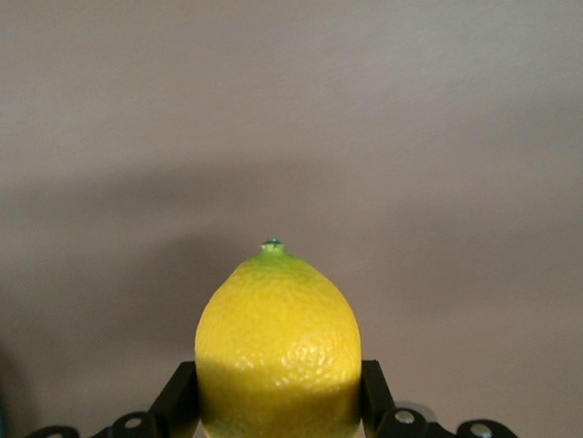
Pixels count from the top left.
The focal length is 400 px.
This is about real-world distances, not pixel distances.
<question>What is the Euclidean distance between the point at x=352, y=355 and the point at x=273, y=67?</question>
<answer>19.4 cm</answer>
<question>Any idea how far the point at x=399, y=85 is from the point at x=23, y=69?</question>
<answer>Estimated: 24.3 cm.</answer>
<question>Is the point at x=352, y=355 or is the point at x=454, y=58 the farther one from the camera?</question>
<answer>The point at x=454, y=58, it's more distant.</answer>
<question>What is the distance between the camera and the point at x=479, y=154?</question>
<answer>Roughly 27.2 cm from the viewpoint.</answer>
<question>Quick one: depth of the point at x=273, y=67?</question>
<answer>Close to 26.1 cm.</answer>
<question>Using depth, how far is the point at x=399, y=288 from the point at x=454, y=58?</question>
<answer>The distance is about 16.4 cm.</answer>
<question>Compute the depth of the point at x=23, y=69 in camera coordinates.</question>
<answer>Depth: 26.3 cm.</answer>
